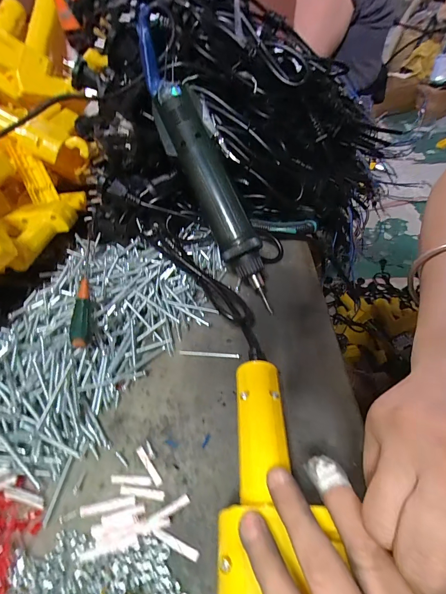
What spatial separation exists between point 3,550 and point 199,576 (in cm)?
12.8

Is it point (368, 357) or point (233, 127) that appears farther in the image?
point (368, 357)

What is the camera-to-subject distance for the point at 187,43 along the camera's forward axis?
0.350m

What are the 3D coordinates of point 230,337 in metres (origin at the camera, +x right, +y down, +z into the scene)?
(0.007, 0.039, 0.309)

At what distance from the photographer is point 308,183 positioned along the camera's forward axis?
0.399 m

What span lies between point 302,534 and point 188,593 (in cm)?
9.4

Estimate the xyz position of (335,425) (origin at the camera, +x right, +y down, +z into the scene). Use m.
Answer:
(0.086, 0.099, 0.245)

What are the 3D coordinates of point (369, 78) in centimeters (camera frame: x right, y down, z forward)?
(47.1, -70.0, 103.5)

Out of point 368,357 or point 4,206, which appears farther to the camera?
point 368,357

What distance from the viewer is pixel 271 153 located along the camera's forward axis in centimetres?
36.4

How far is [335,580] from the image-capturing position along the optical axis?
0.427 ft

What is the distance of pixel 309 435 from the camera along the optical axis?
24.1 centimetres

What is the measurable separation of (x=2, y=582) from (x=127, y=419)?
11.5cm

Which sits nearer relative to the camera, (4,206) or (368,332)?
(4,206)

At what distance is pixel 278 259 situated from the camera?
14.95 inches

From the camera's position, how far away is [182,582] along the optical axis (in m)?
0.188

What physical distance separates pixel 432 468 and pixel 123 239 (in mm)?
338

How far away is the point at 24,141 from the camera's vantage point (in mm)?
420

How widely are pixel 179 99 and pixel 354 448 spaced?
1.130 feet

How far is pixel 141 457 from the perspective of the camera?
237mm

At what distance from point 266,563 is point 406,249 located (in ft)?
5.885

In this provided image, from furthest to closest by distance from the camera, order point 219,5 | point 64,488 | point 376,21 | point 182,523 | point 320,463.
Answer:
point 376,21
point 219,5
point 64,488
point 182,523
point 320,463

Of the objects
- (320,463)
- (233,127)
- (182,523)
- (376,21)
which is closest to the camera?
(320,463)
